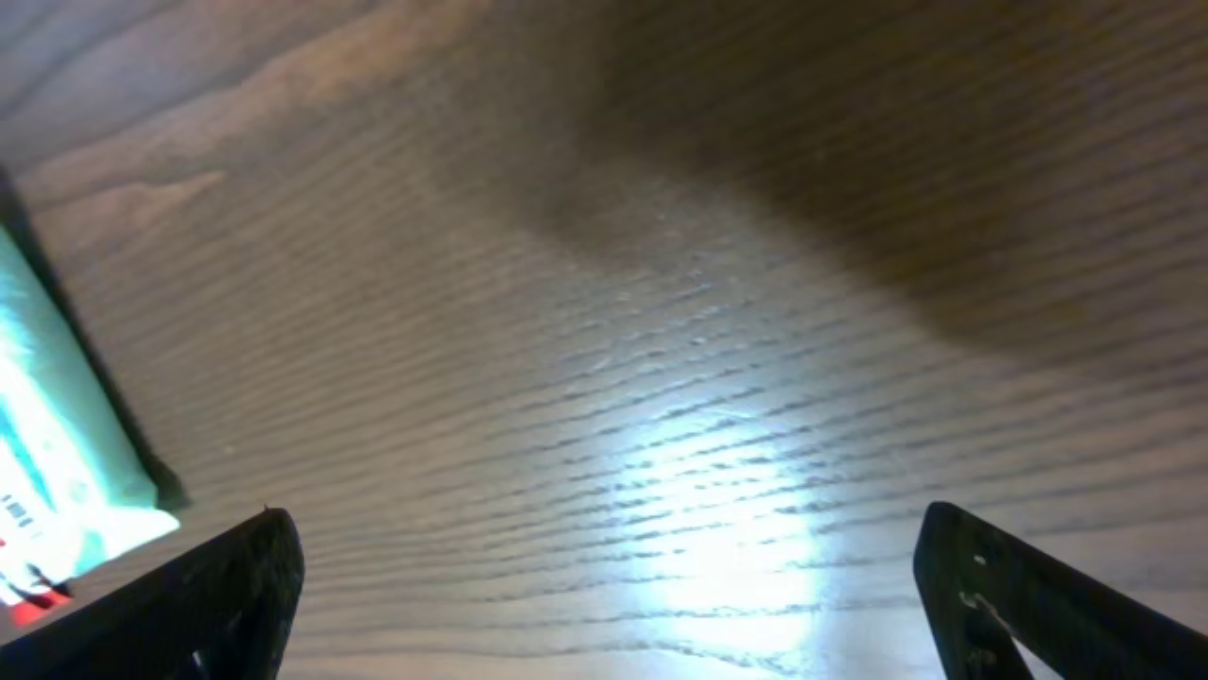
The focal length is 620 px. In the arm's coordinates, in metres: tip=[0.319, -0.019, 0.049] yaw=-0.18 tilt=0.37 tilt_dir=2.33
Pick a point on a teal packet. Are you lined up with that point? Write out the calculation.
Teal packet: at (82, 516)
Going straight down, the gripper lands at: (674, 426)
Gap right in the image: about -0.204 m
Gap up in the image: about -0.052 m
Image right, in the arm's axes = (cos(yaw), sin(yaw)) = (cos(-0.18), sin(-0.18)) = (0.984, -0.179)
Image up, in the arm's axes = (-sin(yaw), cos(yaw)) = (0.179, 0.984)
Move = gap right * image right + gap up * image up = -0.204 * (0.984, -0.179) + (-0.052) * (0.179, 0.984) = (-0.210, -0.015) m
New position = tip + move = (0.319, -0.019) + (-0.210, -0.015) = (0.109, -0.034) m
Distance to move = sqrt((-0.210)^2 + (-0.015)^2) = 0.211 m
Lined up (within 0.02 m)? 0.211 >= 0.02, so no
